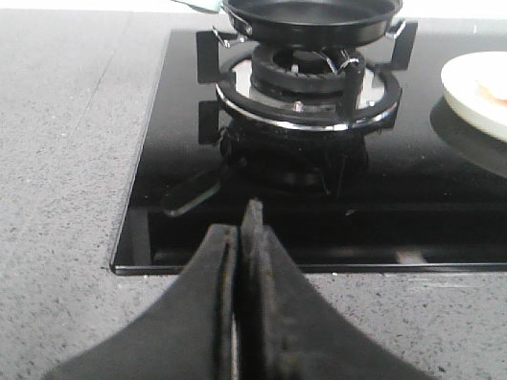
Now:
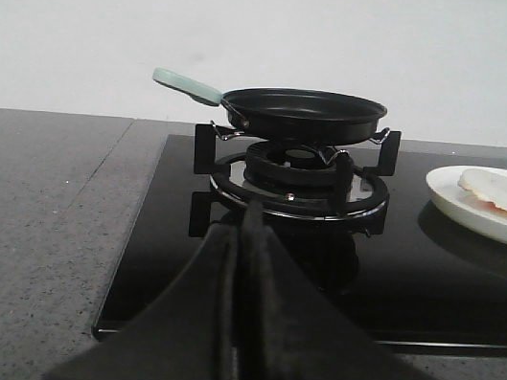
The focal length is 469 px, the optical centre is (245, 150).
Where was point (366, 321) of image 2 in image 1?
[369, 241]
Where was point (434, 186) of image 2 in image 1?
[448, 84]
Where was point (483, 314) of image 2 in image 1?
[485, 227]
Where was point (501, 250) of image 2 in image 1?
out of view
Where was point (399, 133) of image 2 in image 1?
[415, 25]
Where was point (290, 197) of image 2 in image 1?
[298, 106]
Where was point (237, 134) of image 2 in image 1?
[240, 40]
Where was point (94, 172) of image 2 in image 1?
[98, 84]
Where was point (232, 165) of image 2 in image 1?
[238, 69]
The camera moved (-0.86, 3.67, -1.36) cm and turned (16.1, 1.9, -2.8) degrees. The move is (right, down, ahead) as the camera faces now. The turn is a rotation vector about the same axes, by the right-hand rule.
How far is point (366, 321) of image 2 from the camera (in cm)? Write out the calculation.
Same point in image 1: (369, 241)
Lens distortion: small
Corrected for the turn = (369, 241) rotated by (-16.1, -1.9, 2.8) degrees = (356, 395)
Disparity in y = 395 - 321 = 74 px
Pixels from centre = 395 - 150 = 245 px
Depth = (focal length · move down - pixels from centre · move ahead) / disparity = (469 · 3.67 - 245 · (-1.36)) / 74 = (1721.23 - (-333.2)) / 74 = 2054.43 / 74 = 27.8 cm
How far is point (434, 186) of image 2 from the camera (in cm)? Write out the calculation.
Same point in image 1: (448, 84)
Lens distortion: small
Corrected for the turn = (448, 84) rotated by (-16.1, -1.9, 2.8) degrees = (430, 226)
Disparity in y = 226 - 186 = 40 px
Pixels from centre = 226 - 150 = 76 px
Depth = (focal length · move down - pixels from centre · move ahead) / disparity = (469 · 3.67 - 76 · (-1.36)) / 40 = (1721.23 - (-103.36)) / 40 = 1824.59 / 40 = 45.6 cm
